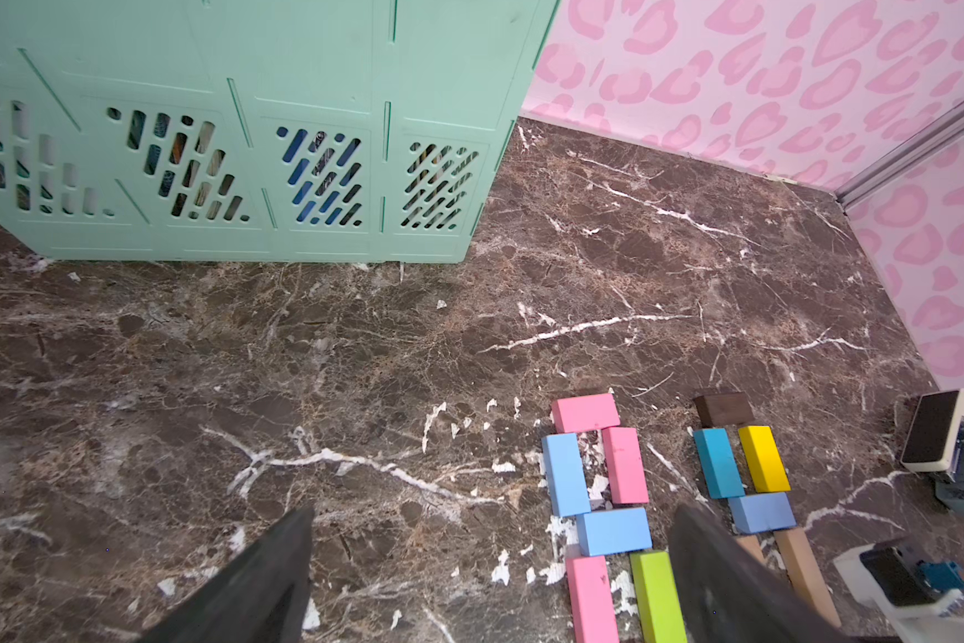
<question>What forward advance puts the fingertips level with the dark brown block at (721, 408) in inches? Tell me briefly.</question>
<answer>Around 9.9 in to go.</answer>
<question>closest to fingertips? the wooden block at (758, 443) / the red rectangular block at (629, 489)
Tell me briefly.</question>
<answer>Looks like the red rectangular block.</answer>
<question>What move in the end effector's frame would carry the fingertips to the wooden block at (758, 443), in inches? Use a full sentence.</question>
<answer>Move 10.8 in to the right, 7.7 in down and 8.8 in forward.</answer>
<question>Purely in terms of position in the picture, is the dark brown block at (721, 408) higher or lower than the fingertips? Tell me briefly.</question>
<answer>In the picture, the dark brown block at (721, 408) appears higher than the fingertips.</answer>
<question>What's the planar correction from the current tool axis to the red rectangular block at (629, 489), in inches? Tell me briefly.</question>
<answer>It's 4.7 in to the right and 7.3 in down.</answer>
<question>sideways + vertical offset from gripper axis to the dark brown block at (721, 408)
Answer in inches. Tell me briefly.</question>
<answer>You'd move 9.6 in to the right and 6.9 in down.</answer>
